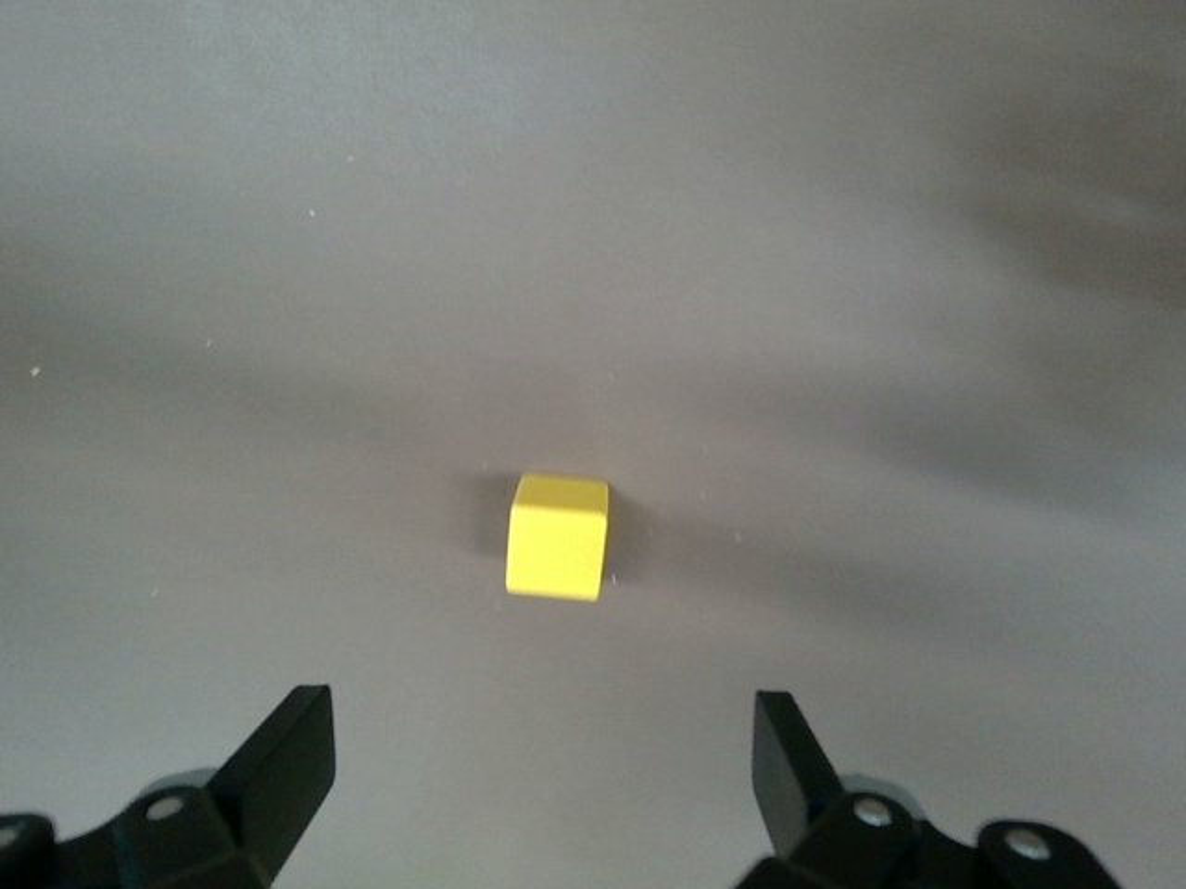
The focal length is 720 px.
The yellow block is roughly 48 mm across.
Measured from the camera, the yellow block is 368 mm away.
